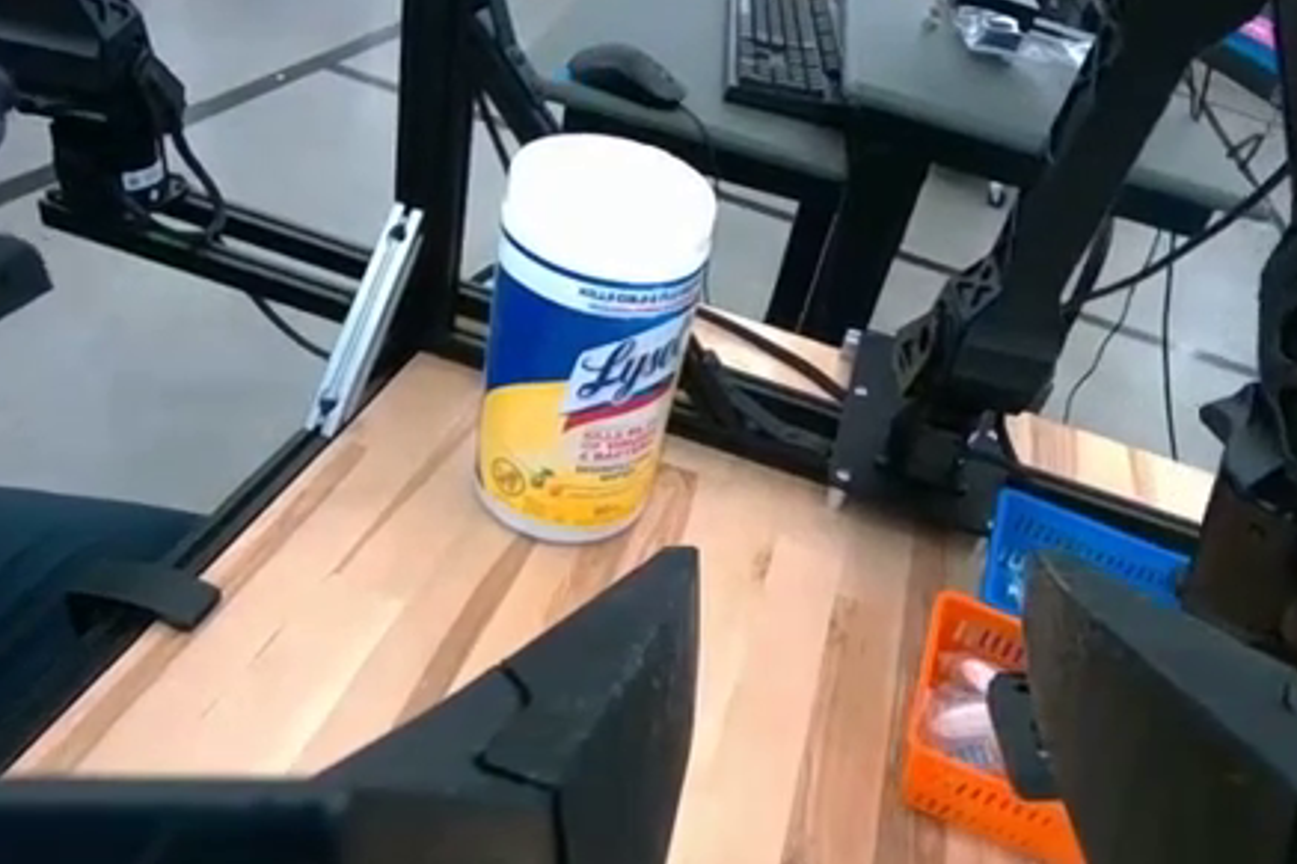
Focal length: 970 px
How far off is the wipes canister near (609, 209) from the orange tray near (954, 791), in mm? 323 mm
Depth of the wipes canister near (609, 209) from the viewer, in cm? 45.9 cm
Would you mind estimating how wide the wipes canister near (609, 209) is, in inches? 3.8 in
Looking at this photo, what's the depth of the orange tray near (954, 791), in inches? 18.2 in
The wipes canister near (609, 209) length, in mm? 223 mm
